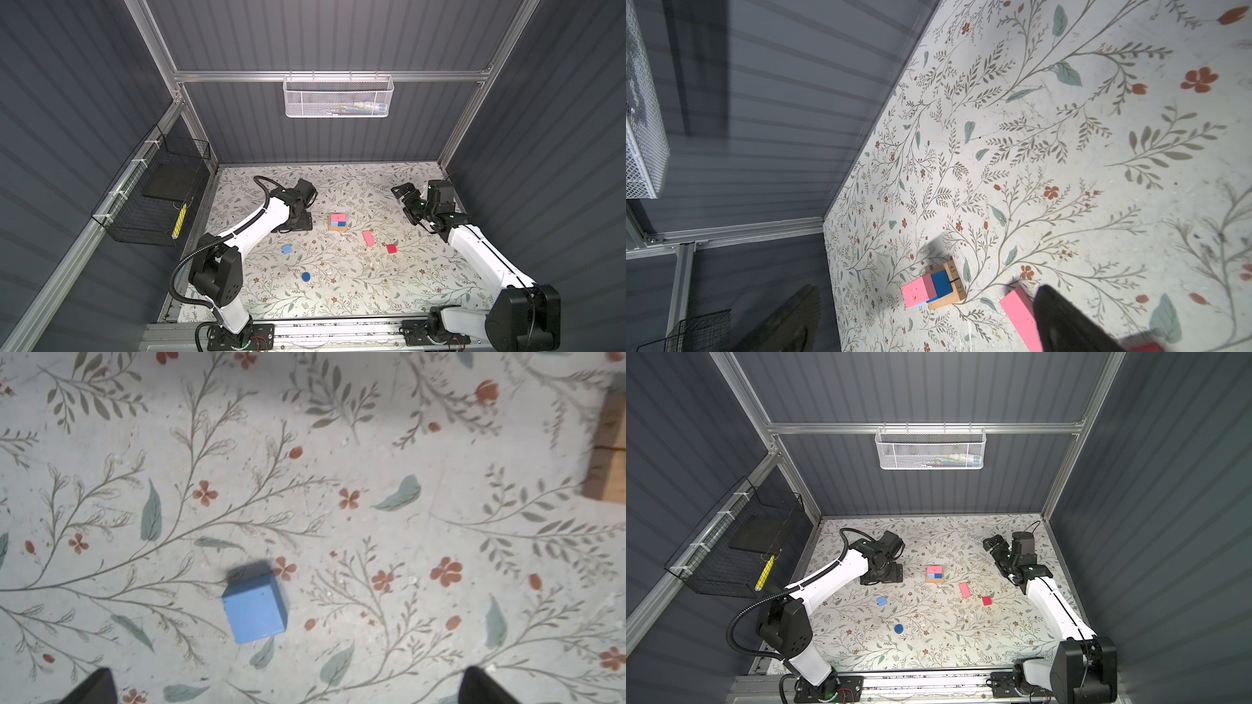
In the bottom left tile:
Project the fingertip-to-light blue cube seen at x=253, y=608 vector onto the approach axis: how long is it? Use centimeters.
Approximately 8.8 centimeters

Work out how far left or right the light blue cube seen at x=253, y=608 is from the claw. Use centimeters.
Left: 1.7 centimeters

